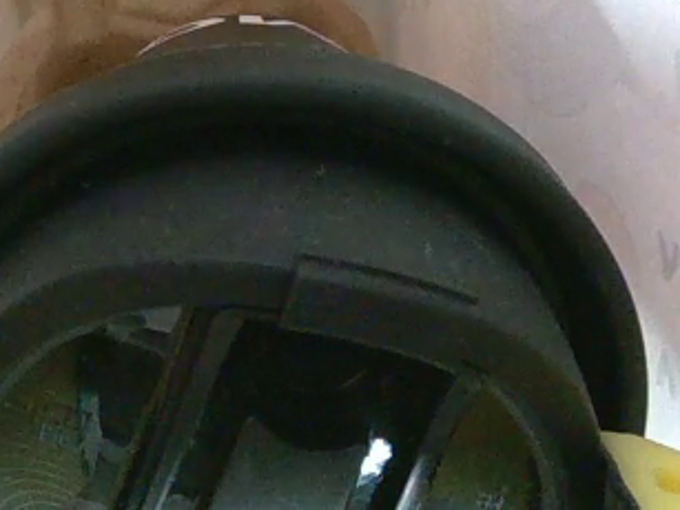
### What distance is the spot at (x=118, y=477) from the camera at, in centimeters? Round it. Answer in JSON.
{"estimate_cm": 8}

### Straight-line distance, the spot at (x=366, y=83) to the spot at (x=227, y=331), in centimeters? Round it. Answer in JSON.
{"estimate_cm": 3}

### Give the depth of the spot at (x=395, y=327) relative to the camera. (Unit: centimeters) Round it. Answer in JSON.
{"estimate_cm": 7}

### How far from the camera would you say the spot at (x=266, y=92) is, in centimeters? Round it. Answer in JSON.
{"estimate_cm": 8}

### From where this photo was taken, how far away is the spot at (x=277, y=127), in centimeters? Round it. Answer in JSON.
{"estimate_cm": 9}

